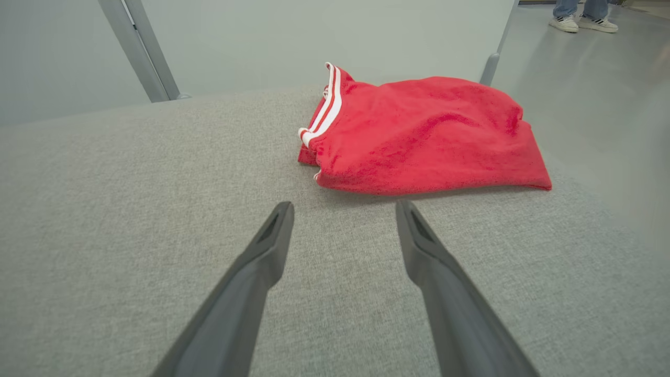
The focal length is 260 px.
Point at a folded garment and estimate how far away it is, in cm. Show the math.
Location: (419, 135)
Edge pixels: (309, 123), (540, 151)
Size in the image = sqrt((540 - 309)^2 + (151 - 123)^2) = 233 px
Real size: about 19.5 cm
Depth = focal length * real size / size in the image = 260 * 19.5 / 233 = 21.8 cm
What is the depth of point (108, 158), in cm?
23.0
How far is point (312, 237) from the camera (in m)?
0.175
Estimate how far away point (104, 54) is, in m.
0.516
